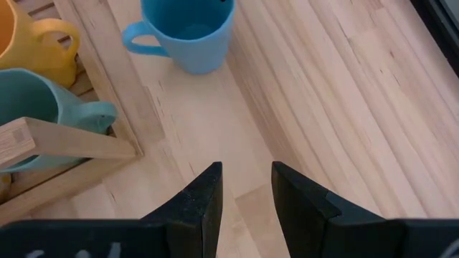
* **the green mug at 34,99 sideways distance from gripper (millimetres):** 203 left
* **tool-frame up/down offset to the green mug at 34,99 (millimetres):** 4 up
